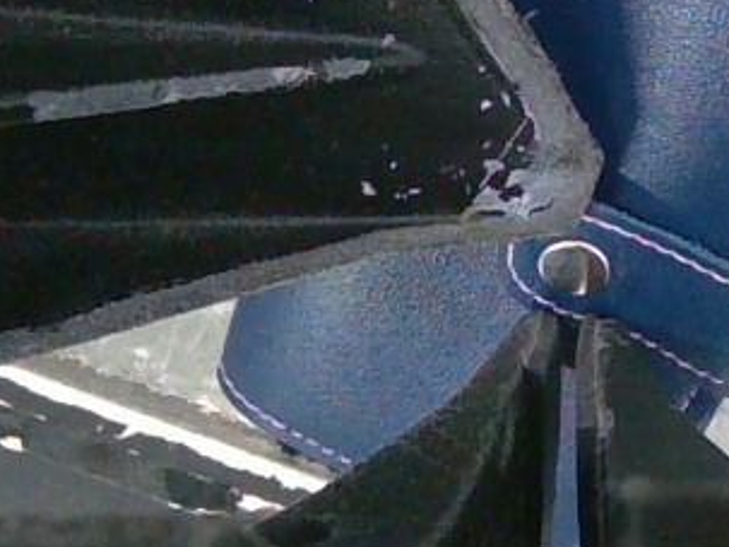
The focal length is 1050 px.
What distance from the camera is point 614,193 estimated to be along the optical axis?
134mm

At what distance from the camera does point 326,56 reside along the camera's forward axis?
101mm

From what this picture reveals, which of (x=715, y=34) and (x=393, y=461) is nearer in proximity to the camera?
(x=393, y=461)

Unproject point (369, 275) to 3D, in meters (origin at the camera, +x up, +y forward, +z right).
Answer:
(0.000, 0.157, 0.001)

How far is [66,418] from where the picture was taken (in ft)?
0.750

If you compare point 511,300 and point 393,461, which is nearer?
point 393,461

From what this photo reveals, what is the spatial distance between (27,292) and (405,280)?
0.063 metres

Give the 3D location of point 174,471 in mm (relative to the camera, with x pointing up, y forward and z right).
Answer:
(-39, 226, -36)

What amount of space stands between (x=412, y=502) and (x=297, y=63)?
0.137ft

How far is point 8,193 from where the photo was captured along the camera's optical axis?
0.103m

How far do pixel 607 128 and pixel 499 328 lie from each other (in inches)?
1.41

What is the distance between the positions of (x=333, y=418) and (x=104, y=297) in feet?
0.249

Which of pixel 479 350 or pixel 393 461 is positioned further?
pixel 479 350

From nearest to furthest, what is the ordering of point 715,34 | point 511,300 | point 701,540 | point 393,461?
point 701,540, point 393,461, point 715,34, point 511,300

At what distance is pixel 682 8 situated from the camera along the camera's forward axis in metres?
0.118

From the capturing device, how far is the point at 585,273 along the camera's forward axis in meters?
0.140

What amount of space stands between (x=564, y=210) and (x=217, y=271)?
41 mm

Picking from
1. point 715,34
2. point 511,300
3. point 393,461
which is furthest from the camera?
point 511,300

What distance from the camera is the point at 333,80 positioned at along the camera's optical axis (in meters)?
0.103

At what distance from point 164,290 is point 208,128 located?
0.016m

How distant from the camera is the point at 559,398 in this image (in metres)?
0.138

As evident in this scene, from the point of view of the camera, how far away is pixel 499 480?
0.296ft

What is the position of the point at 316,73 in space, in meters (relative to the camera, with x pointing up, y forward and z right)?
(0.019, 0.101, -0.004)
